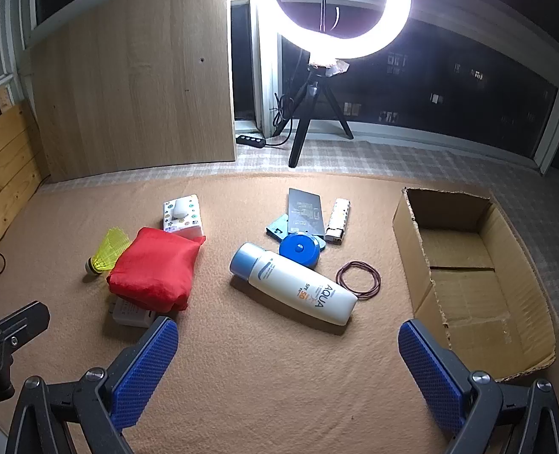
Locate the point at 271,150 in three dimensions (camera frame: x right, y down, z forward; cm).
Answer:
(-1.6, -15.8, 53.0)

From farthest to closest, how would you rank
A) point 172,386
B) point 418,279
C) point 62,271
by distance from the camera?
point 62,271
point 418,279
point 172,386

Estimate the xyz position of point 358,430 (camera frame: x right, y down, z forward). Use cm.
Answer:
(7.1, 18.3, 17.8)

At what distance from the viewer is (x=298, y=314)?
0.270 metres

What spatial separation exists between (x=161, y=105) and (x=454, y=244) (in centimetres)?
56.3

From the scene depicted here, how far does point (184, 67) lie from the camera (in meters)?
0.396

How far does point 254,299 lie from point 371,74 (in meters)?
0.539

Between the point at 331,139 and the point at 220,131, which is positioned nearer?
the point at 220,131

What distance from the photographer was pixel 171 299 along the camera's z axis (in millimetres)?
238

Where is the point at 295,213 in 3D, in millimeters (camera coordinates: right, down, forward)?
(23, -20, 372)

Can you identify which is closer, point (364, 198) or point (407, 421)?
point (407, 421)

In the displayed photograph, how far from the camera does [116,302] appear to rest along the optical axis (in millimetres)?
256

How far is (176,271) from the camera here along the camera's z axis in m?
0.261

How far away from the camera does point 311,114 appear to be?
0.450 m

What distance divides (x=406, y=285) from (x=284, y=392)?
0.190m

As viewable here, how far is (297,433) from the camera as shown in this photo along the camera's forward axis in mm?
181

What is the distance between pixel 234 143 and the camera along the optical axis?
0.484m

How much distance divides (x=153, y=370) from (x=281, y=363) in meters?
0.180

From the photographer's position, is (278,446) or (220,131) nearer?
(278,446)

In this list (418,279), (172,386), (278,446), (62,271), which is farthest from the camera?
(62,271)

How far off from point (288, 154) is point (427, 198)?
290 mm

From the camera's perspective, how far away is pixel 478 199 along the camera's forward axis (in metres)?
0.310

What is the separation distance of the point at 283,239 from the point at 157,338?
0.246m
